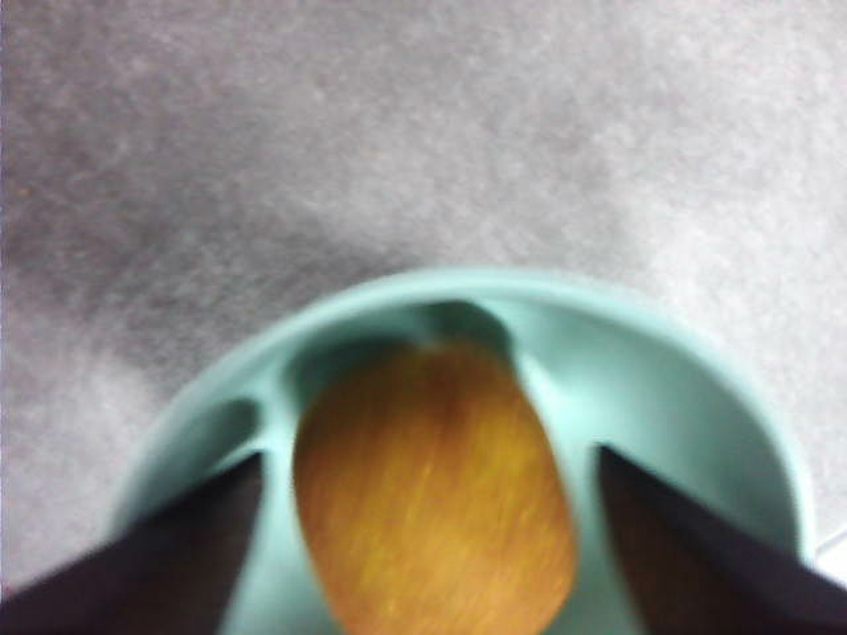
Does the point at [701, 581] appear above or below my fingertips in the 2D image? The point at [701, 581] appears below the fingertips in the 2D image.
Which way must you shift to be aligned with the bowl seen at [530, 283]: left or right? From what I can see, right.
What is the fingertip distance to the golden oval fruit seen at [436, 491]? Around 22 millimetres, I'd say.
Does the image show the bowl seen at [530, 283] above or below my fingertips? In the image, the bowl seen at [530, 283] is above the fingertips.
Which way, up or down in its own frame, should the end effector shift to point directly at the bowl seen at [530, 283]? Move up.
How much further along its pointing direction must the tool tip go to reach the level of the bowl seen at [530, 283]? About 33 millimetres, forward only.
